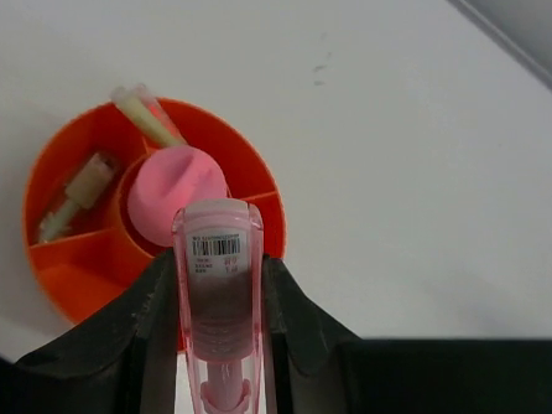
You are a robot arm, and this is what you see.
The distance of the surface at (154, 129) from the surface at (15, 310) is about 15.4 cm.
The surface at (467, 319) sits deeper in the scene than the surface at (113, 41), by 7.9 cm.
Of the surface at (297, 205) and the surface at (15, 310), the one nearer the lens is the surface at (15, 310).
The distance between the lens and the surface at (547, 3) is 63.2 cm.
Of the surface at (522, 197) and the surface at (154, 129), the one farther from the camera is the surface at (522, 197).
